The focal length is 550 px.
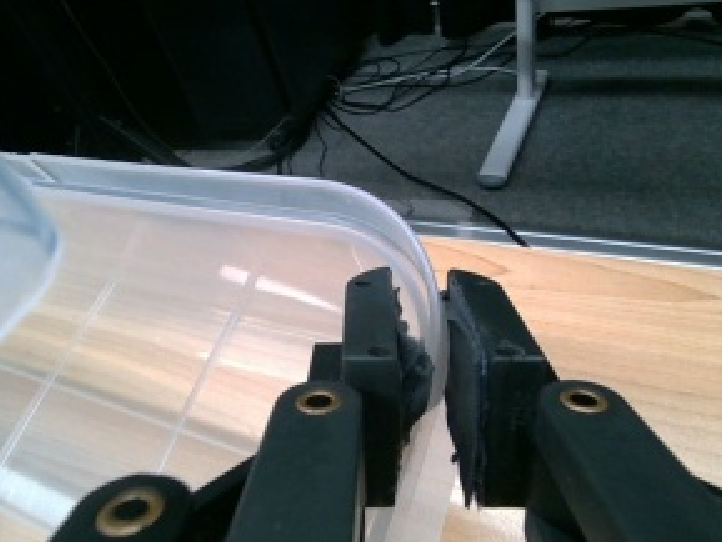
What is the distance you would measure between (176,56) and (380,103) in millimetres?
600

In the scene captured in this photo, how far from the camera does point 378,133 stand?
5.148ft

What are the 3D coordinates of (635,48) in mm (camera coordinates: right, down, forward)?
(803, -650, 1561)

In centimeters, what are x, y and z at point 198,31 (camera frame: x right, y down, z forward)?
(-40.0, -59.3, 135.5)

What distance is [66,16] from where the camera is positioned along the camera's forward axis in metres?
1.213

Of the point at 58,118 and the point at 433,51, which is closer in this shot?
the point at 58,118

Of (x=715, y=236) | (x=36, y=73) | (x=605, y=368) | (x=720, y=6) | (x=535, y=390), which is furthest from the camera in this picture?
(x=720, y=6)

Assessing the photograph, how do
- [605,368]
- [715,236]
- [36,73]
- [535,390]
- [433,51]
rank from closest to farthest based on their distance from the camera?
[535,390] < [605,368] < [715,236] < [36,73] < [433,51]

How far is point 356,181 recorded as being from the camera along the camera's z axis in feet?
4.757

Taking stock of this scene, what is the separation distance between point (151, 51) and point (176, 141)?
0.788 ft

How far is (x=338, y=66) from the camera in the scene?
1746 millimetres

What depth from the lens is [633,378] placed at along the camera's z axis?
0.722 feet

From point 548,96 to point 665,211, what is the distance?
1.728ft

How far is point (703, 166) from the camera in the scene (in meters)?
1.202

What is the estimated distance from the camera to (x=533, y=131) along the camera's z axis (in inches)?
55.81

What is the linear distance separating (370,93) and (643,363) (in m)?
1.631

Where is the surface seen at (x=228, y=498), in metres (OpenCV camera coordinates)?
(-0.016, 0.027, 0.064)

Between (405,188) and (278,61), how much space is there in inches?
18.43

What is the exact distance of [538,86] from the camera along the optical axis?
149.5 cm

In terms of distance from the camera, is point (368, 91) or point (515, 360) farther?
point (368, 91)

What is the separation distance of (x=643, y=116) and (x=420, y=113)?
1.949 feet

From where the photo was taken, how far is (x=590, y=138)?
1352 mm

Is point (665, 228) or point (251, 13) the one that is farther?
point (251, 13)
